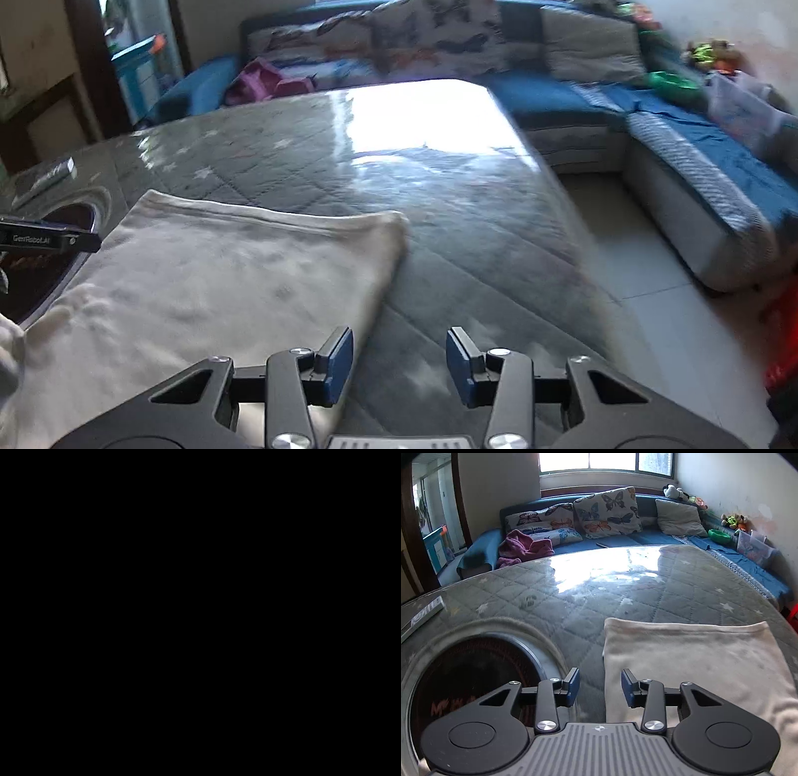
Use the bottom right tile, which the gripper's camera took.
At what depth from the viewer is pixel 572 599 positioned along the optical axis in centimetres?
29.0

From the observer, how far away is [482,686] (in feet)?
0.601

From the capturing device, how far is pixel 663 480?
2.021 metres

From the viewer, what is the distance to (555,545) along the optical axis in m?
1.288

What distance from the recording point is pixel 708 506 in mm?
1761

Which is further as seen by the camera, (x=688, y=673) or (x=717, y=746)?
(x=688, y=673)

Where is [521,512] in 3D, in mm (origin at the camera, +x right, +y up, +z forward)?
(-702, 1034, 1310)

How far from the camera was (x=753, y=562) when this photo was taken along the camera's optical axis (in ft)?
4.163

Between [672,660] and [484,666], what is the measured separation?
0.234 m

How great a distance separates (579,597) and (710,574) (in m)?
0.308

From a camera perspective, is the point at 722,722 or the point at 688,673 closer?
the point at 722,722

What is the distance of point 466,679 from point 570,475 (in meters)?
2.488

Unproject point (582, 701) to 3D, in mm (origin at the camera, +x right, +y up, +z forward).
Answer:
(-17, -73, 175)

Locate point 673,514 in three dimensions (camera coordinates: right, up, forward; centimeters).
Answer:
(79.8, 123.2, 161.0)

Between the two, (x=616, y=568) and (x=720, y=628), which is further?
(x=616, y=568)

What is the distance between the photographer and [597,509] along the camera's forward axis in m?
1.418

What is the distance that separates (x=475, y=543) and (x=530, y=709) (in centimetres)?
134.3

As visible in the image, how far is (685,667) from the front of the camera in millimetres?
193

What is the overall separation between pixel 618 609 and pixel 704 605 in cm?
15.4

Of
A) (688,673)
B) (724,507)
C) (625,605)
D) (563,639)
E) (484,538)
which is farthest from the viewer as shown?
(724,507)

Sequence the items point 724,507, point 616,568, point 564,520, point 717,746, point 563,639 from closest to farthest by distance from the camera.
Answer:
point 717,746 → point 563,639 → point 616,568 → point 564,520 → point 724,507

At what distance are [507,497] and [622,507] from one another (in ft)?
3.591

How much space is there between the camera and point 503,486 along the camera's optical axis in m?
1.142
